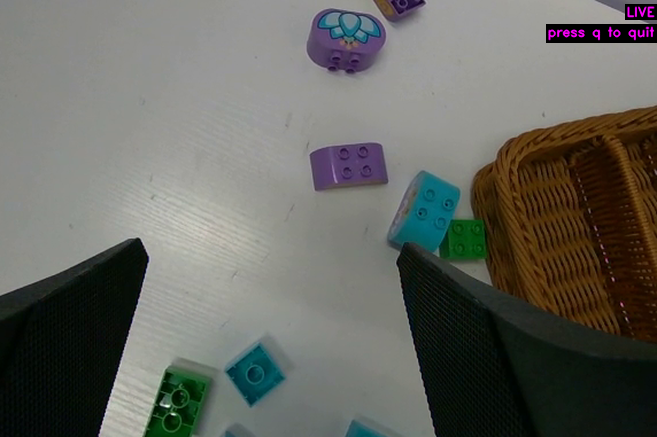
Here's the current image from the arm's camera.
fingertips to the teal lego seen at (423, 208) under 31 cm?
yep

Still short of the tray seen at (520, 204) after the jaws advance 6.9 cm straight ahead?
yep

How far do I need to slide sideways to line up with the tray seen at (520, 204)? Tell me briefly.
About 17.0 cm right.

